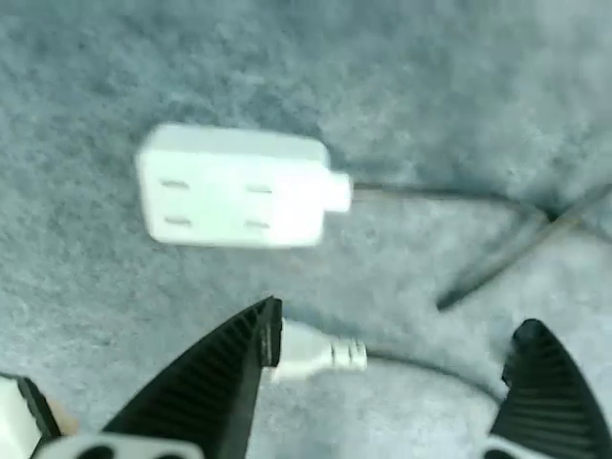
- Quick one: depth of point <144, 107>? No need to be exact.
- 12 cm
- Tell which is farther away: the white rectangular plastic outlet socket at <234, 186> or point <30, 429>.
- Point <30, 429>
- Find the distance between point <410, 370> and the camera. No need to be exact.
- 19 cm
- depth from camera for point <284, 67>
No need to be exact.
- 11 cm
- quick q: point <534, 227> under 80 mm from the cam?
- No
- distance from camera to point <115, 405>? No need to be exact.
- 21 cm
